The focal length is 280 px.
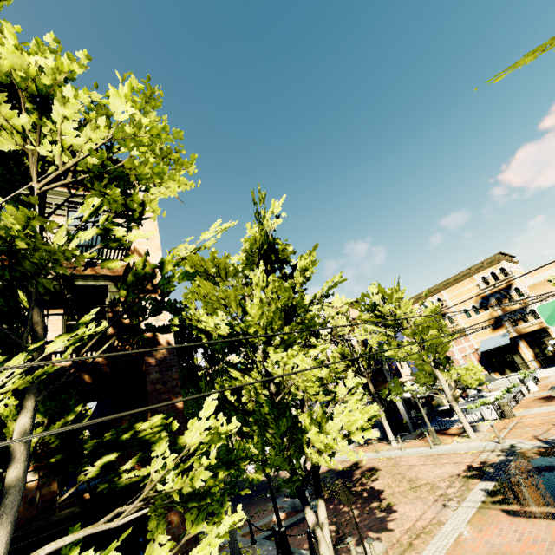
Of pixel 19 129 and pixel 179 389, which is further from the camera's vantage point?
pixel 179 389

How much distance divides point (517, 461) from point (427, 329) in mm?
6686

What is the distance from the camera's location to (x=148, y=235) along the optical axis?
171 inches

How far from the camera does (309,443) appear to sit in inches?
275

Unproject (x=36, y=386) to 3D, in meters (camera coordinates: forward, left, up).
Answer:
(3.52, 3.05, -1.38)

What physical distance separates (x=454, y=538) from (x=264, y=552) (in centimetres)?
676

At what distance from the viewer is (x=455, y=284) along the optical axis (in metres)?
34.2

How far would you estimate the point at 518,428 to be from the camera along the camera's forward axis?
1477 cm

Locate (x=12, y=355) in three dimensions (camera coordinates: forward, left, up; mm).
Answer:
(5680, 5422, -1606)

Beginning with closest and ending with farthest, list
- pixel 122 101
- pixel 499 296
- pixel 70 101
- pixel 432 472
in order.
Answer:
1. pixel 70 101
2. pixel 122 101
3. pixel 432 472
4. pixel 499 296

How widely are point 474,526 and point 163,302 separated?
434 inches

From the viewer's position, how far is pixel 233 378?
30.4 ft

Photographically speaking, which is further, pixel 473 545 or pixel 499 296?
pixel 499 296

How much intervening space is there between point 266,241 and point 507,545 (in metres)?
10.4

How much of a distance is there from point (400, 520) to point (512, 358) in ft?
98.6

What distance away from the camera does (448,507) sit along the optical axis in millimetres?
9742

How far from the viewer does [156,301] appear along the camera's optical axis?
5355 mm

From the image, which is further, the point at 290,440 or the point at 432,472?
the point at 432,472

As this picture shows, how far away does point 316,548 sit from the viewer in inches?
391

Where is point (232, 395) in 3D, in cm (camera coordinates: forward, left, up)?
(918, 148, -389)

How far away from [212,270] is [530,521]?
11.9 m

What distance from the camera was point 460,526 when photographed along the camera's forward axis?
8461 mm

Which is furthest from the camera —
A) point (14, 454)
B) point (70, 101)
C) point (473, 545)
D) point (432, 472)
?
point (432, 472)
